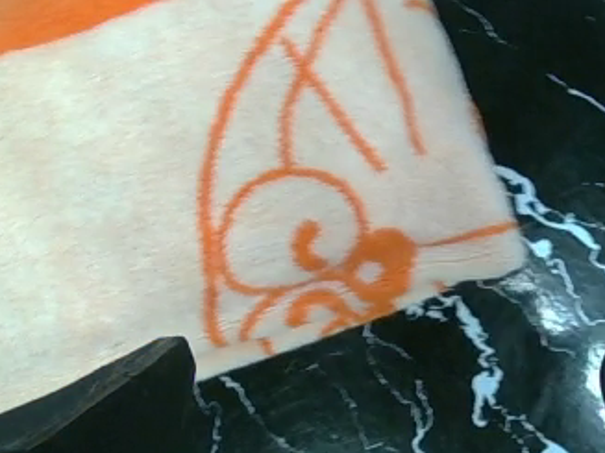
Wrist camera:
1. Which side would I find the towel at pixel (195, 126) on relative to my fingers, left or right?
left
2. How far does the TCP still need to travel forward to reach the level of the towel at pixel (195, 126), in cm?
13.8
